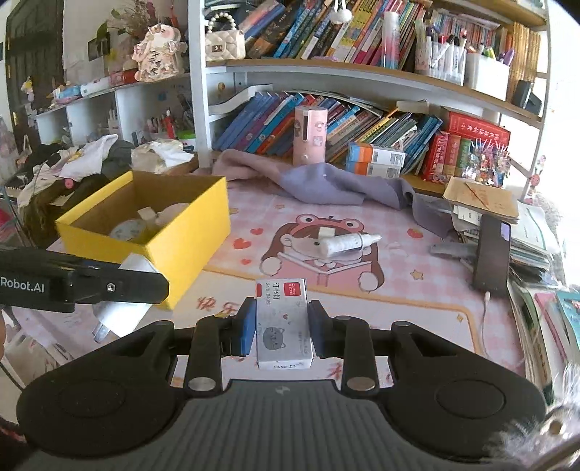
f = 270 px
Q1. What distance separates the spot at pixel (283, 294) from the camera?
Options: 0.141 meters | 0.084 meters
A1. 0.141 meters

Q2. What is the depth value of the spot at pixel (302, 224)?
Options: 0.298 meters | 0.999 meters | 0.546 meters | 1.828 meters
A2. 0.546 meters

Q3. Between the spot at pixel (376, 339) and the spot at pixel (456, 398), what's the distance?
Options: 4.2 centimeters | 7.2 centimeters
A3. 4.2 centimeters

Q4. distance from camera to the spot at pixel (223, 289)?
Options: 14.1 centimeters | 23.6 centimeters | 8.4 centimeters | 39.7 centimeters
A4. 39.7 centimeters

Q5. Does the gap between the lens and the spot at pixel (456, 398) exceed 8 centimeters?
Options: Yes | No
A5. No

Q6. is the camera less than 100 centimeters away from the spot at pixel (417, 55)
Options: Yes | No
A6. Yes

